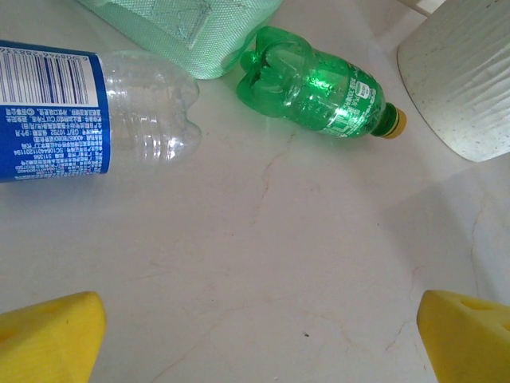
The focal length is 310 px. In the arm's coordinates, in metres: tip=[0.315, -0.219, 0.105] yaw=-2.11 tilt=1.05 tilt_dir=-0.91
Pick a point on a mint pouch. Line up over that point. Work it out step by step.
Mint pouch: at (184, 32)
Where the gripper would land: (169, 329)
Error right in the image ≈ -0.024 m (measured in the arm's xy plane; from this camera angle, the point appears right of the landing spot)
Error up in the image ≈ 0.169 m
Image right, in the arm's axes = (cos(yaw), sin(yaw)) = (cos(-2.11), sin(-2.11)) = (-0.513, -0.858)
Image up, in the arm's axes = (-sin(yaw), cos(yaw)) = (0.858, -0.513)
Move = error right × image right + error up × image up = -0.024 × (-0.513, -0.858) + 0.169 × (0.858, -0.513) = (0.157, -0.066) m
Goal = tip + move = (0.315, -0.219) + (0.157, -0.066) = (0.472, -0.285) m
Distance to move = √(0.157² + (-0.066)²) = 0.170 m
Lined up before the move (within 0.02 m)? 0.170 ≥ 0.02, so no
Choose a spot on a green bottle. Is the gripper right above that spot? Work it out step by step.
Green bottle: at (319, 84)
Where the gripper would land: (169, 329)
Error right in the image ≈ 0.071 m
Error up in the image ≈ 0.159 m
Image right, in the arm's axes = (cos(yaw), sin(yaw)) = (cos(-2.11), sin(-2.11)) = (-0.513, -0.858)
Image up, in the arm's axes = (-sin(yaw), cos(yaw)) = (0.858, -0.513)
Move = error right × image right + error up × image up = 0.071 × (-0.513, -0.858) + 0.159 × (0.858, -0.513) = (0.100, -0.142) m
Goal = tip + move = (0.315, -0.219) + (0.100, -0.142) = (0.415, -0.361) m
Distance to move = √(0.100² + (-0.142)²) = 0.174 m
Lined up (within 0.02 m)? 0.174 ≥ 0.02, so no
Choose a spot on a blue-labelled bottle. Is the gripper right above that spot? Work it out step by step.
Blue-labelled bottle: at (80, 111)
Where the gripper would land: (169, 329)
Error right in the image ≈ -0.062 m
Error up in the image ≈ 0.071 m
Image right, in the arm's axes = (cos(yaw), sin(yaw)) = (cos(-2.11), sin(-2.11)) = (-0.513, -0.858)
Image up, in the arm's axes = (-sin(yaw), cos(yaw)) = (0.858, -0.513)
Move = error right × image right + error up × image up = -0.062 × (-0.513, -0.858) + 0.071 × (0.858, -0.513) = (0.093, 0.017) m
Goal = tip + move = (0.315, -0.219) + (0.093, 0.017) = (0.408, -0.202) m
Distance to move = √(0.093² + 0.017²) = 0.095 m
Lined up (within 0.02 m)? 0.095 ≥ 0.02, so no
